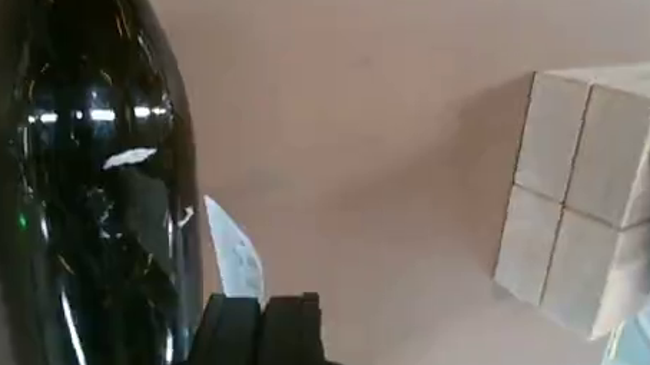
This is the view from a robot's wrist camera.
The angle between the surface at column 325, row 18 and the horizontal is 0 deg.
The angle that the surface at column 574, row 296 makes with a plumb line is 2 deg.
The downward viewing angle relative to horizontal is 48 deg.
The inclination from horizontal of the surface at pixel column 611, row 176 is 89 deg.
